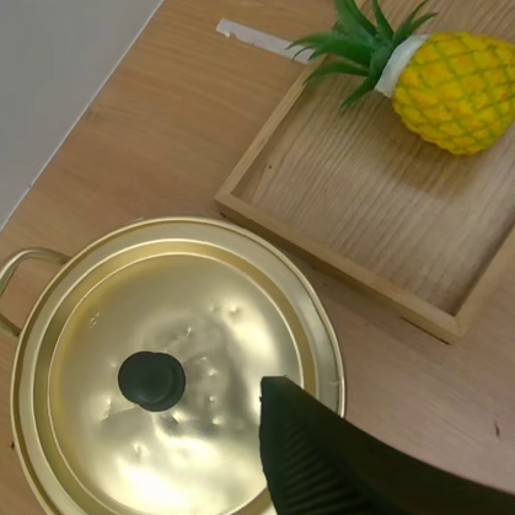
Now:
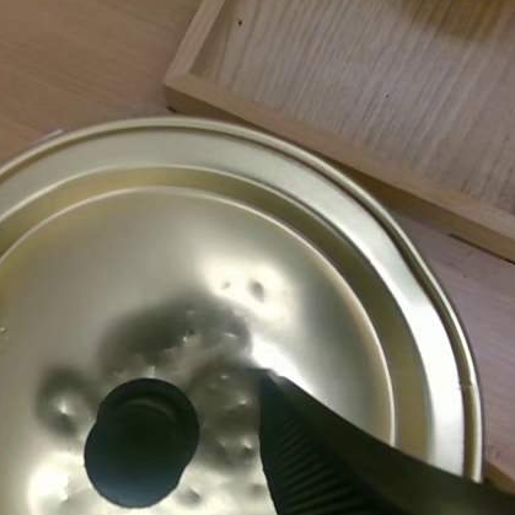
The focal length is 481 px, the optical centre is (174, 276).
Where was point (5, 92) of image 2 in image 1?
[123, 195]
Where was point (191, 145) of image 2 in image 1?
[208, 233]
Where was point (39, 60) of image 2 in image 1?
[147, 178]
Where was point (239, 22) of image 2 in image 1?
[269, 167]
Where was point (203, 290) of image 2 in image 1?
[204, 312]
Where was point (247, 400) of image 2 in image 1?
[214, 372]
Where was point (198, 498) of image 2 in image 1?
[177, 424]
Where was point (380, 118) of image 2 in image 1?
[353, 233]
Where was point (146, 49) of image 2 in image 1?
[212, 177]
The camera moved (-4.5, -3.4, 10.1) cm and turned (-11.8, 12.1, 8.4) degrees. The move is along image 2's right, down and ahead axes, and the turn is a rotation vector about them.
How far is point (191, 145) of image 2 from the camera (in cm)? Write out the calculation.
Same point in image 1: (208, 233)
Lens distortion: small
With the camera's turn undone = (208, 233) rotated by (11.8, -12.1, -8.4) degrees = (91, 132)
Shift in x = 91 - 191 = -100 px
Pixels from centre = 91 - 174 = -83 px
Depth = (focal length * move right - pixels from centre * move ahead) / shift = (481 * (-4.5) - (-83) * 10.1) / (-100) = (-2164.5 - (-838.3)) / (-100) = -1326.2 / (-100) = 13.3 cm
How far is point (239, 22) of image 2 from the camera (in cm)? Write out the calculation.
Same point in image 1: (269, 167)
Lens distortion: small
With the camera's turn undone = (269, 167) rotated by (11.8, -12.1, -8.4) degrees = (144, 53)
Shift in x = 144 - 239 = -95 px
Pixels from centre = 144 - 174 = -30 px
Depth = (focal length * move right - pixels from centre * move ahead) / shift = (481 * (-4.5) - (-30) * 10.1) / (-95) = (-2164.5 - (-303)) / (-95) = -1861.5 / (-95) = 19.6 cm
